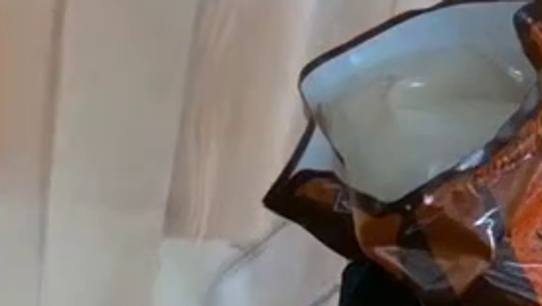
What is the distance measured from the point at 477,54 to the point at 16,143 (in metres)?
0.19

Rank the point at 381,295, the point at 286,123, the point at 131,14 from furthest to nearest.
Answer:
the point at 286,123, the point at 131,14, the point at 381,295

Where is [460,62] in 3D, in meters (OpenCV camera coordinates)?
(0.031, -0.015, 0.101)

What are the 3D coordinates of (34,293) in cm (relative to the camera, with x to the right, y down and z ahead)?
(-9.3, 5.6, 26.9)

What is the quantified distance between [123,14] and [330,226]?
0.549 feet

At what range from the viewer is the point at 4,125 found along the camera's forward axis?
246 mm

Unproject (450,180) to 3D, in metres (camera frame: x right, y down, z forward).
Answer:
(0.026, 0.004, 0.091)

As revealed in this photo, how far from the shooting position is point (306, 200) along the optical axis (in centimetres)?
10.1

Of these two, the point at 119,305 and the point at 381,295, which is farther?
the point at 119,305

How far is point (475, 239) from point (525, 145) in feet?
0.06

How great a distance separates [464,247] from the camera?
8.9 centimetres

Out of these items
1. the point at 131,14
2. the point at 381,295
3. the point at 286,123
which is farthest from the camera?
the point at 286,123

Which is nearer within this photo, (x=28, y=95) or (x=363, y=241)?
(x=363, y=241)

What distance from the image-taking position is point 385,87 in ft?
0.34

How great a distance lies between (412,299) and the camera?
0.279ft

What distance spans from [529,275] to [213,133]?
182mm

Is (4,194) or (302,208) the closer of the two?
(302,208)

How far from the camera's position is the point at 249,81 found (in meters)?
0.26

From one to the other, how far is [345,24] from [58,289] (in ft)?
0.52

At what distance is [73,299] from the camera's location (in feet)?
0.90

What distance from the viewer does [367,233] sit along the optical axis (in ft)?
0.30

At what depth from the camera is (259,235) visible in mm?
282

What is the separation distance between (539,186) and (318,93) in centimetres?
3.8
